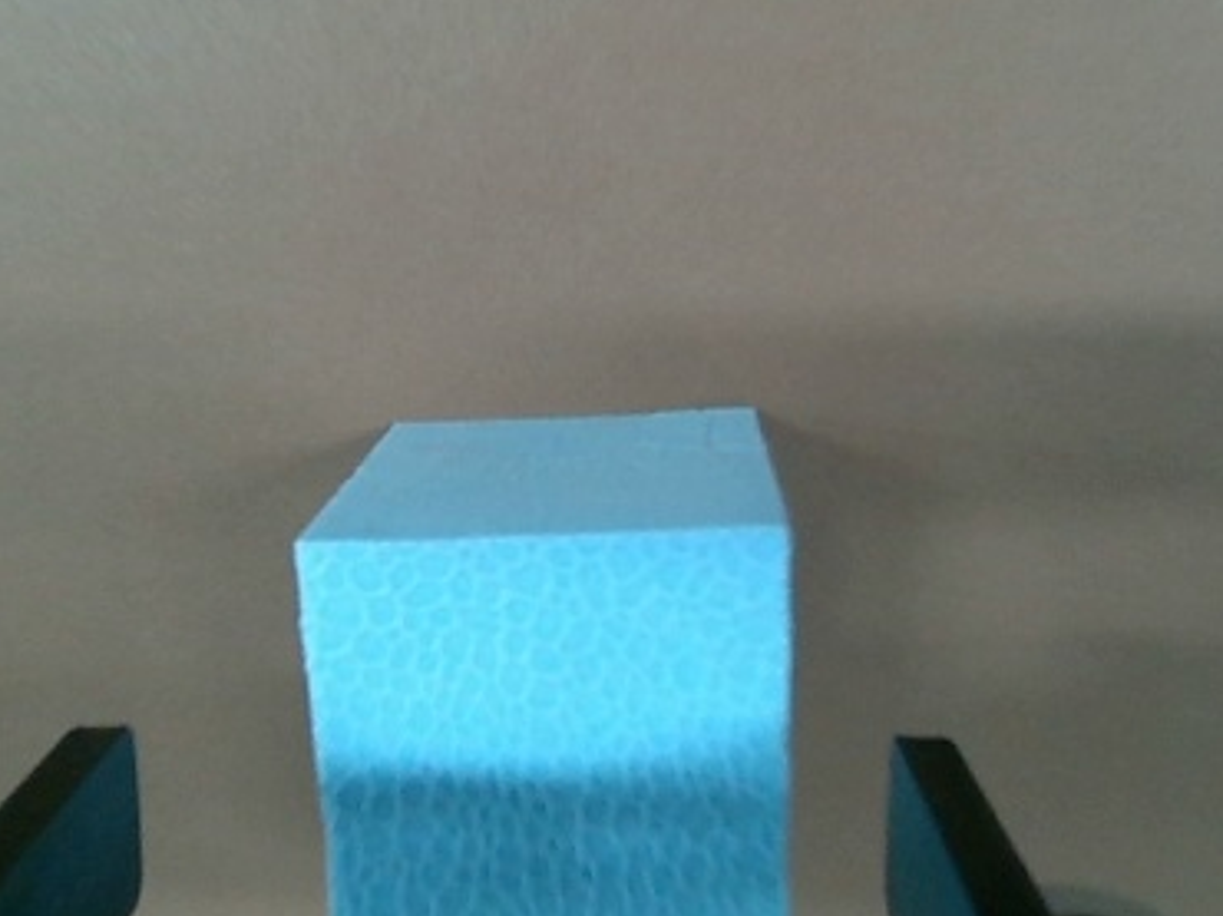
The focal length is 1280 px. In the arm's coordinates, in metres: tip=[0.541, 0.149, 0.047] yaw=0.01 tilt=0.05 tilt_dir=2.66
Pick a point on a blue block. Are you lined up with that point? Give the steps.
Blue block: at (547, 606)
Going straight down, the gripper lands at: (525, 765)
Offset right in the picture ~ 0.004 m
Offset up in the picture ~ 0.025 m
Picture right, in the arm's axes = (cos(yaw), sin(yaw)) = (cos(0.01), sin(0.01)) = (1.000, 0.010)
Picture up, in the arm's axes = (-sin(yaw), cos(yaw)) = (-0.010, 1.000)
Move = offset right * picture right + offset up * picture up = 0.004 * (1.000, 0.010) + 0.025 * (-0.010, 1.000) = (0.004, 0.025) m
Goal = tip + move = (0.541, 0.149) + (0.004, 0.025) = (0.545, 0.174) m
Length of the move = sqrt(0.004**2 + 0.025**2) = 0.025 m
Lined up (within 0.02 m)? 0.025 >= 0.02, so no
